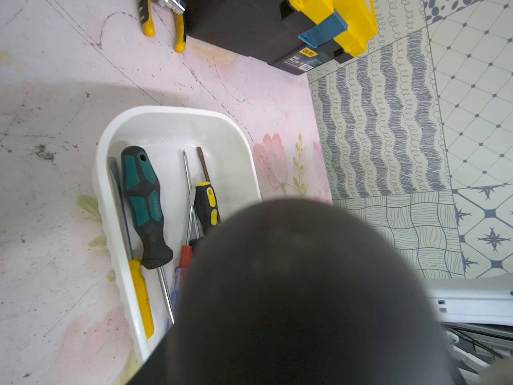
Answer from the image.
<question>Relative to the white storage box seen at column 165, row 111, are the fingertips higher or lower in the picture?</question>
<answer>Lower</answer>
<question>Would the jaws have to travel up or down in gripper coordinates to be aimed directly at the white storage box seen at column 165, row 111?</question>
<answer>Up</answer>
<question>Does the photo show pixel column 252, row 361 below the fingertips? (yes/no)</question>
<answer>Yes</answer>
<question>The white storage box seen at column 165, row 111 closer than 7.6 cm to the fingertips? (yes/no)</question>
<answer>No</answer>
